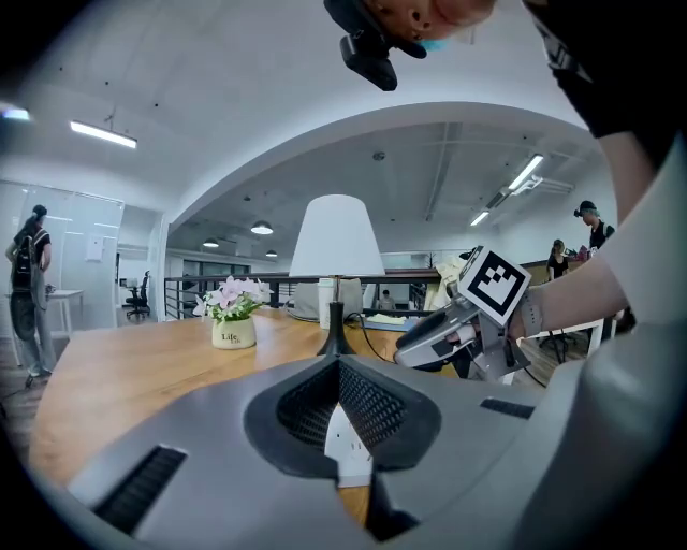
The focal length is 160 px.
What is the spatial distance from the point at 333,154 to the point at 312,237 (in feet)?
10.004

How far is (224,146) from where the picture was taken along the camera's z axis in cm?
164.8

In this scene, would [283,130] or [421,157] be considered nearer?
[283,130]

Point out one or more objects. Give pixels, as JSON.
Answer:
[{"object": "strip", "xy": [346, 446]}]

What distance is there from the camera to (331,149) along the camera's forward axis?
2.394 m

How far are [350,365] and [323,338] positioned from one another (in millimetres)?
436

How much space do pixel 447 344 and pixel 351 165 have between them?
11.279ft

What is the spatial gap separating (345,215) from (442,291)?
2.104ft

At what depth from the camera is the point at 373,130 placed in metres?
1.041

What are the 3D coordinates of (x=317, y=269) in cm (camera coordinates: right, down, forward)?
(-4.3, -1.2, 27.8)

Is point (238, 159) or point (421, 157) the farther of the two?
point (421, 157)

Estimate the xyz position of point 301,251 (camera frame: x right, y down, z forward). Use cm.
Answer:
(-7.9, -4.6, 30.5)

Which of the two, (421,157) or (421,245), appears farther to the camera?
(421,245)

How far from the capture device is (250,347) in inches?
15.52

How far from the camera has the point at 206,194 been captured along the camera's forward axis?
1.796m

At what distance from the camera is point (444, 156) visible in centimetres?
235.4

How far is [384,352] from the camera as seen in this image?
0.387m

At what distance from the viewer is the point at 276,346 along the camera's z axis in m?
0.416
